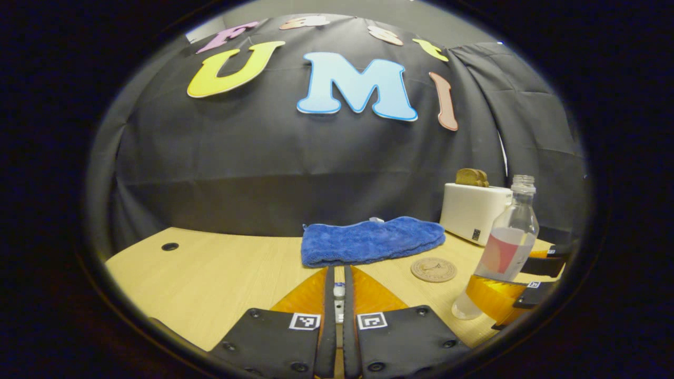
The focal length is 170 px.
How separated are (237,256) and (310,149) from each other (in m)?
0.351

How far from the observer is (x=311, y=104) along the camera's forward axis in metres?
0.405

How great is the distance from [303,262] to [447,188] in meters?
0.473

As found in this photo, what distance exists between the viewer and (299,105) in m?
0.398

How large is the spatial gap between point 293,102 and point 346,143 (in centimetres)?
20.6

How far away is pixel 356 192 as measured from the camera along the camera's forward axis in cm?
46.6

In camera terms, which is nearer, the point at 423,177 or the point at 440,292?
the point at 440,292

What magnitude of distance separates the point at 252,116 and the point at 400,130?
441 millimetres

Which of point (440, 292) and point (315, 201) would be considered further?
point (315, 201)

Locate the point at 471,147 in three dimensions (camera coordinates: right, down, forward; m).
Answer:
(0.593, -0.238, 0.546)

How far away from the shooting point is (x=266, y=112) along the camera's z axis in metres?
0.381

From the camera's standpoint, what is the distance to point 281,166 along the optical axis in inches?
16.17

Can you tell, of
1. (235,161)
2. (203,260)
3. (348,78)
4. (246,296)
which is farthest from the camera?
(348,78)

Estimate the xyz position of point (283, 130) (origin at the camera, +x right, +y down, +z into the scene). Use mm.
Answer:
(-142, -194, 400)

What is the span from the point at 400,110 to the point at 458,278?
20.71 inches

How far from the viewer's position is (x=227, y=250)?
12.99 inches

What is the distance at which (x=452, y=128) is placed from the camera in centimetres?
51.0

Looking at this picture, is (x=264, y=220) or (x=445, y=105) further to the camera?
(x=445, y=105)

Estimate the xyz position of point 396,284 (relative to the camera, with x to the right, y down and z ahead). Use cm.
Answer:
(10.1, 17.4, 23.8)

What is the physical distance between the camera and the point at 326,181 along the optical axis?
1.451ft

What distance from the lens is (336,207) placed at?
46.0 cm

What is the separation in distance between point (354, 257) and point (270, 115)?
1.468ft

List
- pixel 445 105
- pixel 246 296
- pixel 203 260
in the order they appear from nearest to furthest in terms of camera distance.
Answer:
pixel 246 296, pixel 203 260, pixel 445 105
